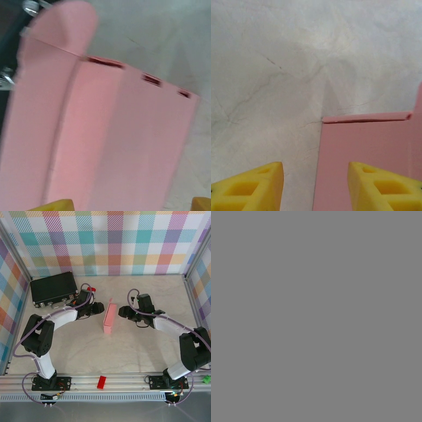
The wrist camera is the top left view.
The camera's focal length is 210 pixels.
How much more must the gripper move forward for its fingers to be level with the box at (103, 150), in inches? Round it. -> I'd say 2 in.
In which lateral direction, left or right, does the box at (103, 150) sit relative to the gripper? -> Left, I think.
